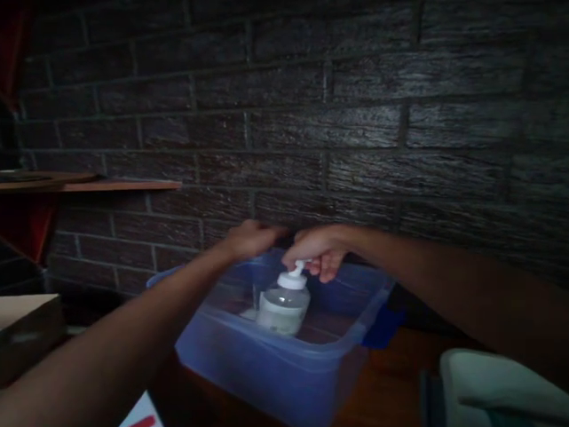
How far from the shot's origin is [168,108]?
65.0 centimetres

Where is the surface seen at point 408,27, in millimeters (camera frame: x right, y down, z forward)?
(198, -398, 396)

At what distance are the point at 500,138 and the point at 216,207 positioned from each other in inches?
23.45

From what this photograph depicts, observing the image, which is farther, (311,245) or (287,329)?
(287,329)

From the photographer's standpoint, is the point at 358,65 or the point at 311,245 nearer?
the point at 311,245

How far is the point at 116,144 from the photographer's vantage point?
75.6 cm

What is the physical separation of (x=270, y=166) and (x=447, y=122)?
0.352 metres

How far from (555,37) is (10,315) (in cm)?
123.0

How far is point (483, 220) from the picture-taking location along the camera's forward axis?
44.9cm

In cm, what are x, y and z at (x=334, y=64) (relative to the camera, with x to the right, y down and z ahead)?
(9.1, -35.7, 46.7)

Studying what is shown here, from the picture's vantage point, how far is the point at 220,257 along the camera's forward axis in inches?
13.12

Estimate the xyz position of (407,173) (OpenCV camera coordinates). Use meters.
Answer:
(0.223, -0.096, 0.478)

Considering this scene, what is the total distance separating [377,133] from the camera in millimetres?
477

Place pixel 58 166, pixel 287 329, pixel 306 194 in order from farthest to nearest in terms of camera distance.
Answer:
pixel 58 166
pixel 306 194
pixel 287 329

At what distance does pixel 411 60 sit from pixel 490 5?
5.29 inches

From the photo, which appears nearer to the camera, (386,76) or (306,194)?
(386,76)

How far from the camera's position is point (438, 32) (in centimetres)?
38.0

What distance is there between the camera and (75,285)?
109.0cm

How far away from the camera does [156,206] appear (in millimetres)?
772

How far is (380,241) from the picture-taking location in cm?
27.1

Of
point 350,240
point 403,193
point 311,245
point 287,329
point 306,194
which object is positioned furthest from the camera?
point 306,194

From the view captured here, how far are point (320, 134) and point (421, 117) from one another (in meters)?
0.186

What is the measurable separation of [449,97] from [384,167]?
181 millimetres
